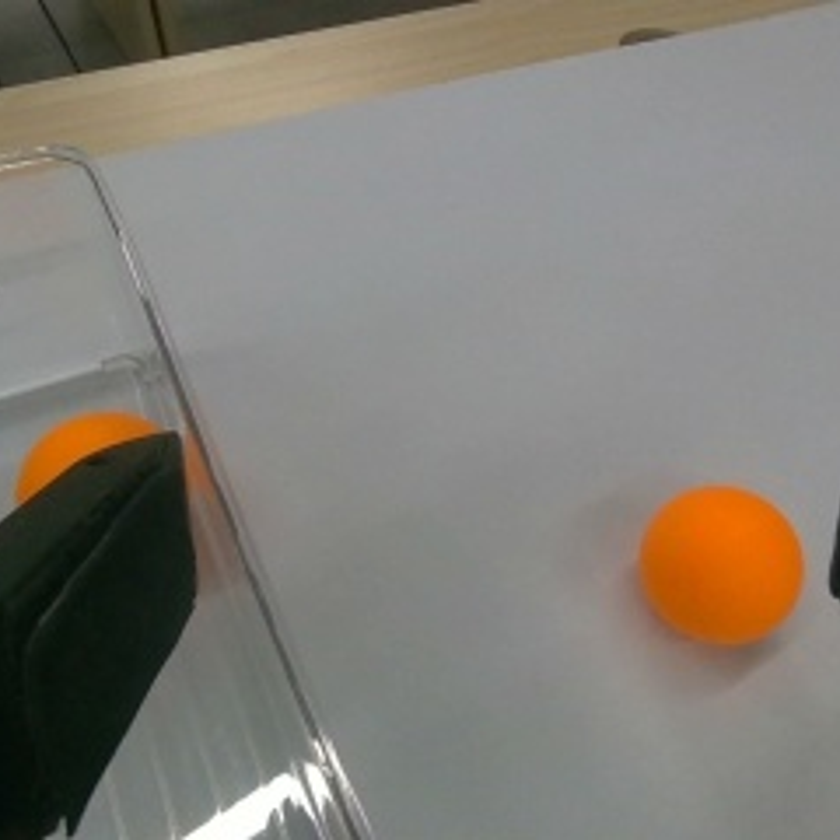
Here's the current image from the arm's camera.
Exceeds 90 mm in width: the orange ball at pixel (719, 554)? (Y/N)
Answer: N
